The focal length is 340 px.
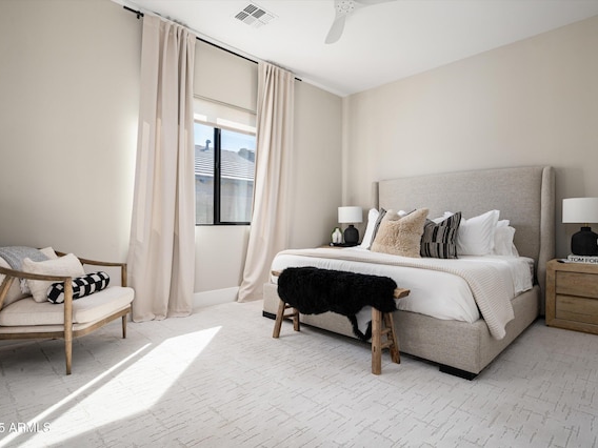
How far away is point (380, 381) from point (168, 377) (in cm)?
132

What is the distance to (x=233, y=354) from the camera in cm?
249

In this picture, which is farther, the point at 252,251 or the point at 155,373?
the point at 252,251

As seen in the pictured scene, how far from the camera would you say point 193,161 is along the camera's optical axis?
367cm

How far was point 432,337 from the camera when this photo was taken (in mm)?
2183

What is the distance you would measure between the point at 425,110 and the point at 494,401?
144 inches

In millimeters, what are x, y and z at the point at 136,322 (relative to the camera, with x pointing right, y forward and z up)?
(-1544, 3279, -939)

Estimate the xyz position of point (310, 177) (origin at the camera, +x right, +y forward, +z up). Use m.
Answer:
(0.17, 4.97, 0.69)

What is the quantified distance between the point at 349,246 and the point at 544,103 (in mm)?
2744

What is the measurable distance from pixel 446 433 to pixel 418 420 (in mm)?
146

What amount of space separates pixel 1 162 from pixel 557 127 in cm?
502

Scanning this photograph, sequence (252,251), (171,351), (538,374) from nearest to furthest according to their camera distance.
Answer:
(538,374) < (171,351) < (252,251)

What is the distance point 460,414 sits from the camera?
1677mm

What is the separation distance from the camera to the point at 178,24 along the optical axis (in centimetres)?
350

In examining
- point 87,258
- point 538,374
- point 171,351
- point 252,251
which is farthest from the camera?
point 252,251

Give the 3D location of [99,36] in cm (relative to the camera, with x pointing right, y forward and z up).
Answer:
(-180, 313, 170)

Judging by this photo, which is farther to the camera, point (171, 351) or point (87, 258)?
point (87, 258)

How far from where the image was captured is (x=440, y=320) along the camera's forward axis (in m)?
2.15

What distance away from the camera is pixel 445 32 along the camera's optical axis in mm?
3481

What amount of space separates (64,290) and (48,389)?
22.0 inches

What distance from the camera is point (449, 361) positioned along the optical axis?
2.10 m

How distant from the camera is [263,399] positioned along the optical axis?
1868 millimetres
